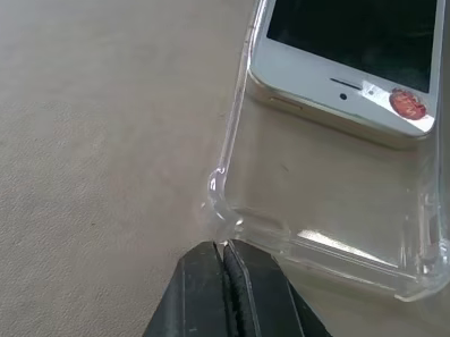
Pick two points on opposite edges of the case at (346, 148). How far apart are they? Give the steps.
Actual size ≈ 6.0 cm
Endpoints: (230, 114), (441, 177)
Size in pixels = √((441 - 230)² + (177 - 114)²) = 220 px
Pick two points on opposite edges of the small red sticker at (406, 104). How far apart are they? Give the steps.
Actual size ≈ 1.1 cm
Endpoints: (393, 91), (421, 119)
Size in pixels = √((421 - 393)² + (119 - 91)²) = 40 px
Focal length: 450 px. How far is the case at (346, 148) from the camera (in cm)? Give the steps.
Distance from the camera = focal length · actual size / size in pixels = 450 · 6.0 / 220 = 12.3 cm
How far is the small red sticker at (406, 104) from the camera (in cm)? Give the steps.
Distance from the camera = focal length · actual size / size in pixels = 450 · 1.1 / 40 = 12.4 cm
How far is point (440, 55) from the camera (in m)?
0.128
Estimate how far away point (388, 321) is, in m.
0.102
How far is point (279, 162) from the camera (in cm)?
11.6
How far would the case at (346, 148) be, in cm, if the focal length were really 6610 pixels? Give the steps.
Distance from the camera = focal length · actual size / size in pixels = 6610 · 6.0 / 220 = 180.3 cm
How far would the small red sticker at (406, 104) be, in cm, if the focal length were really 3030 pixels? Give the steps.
Distance from the camera = focal length · actual size / size in pixels = 3030 · 1.1 / 40 = 83.3 cm
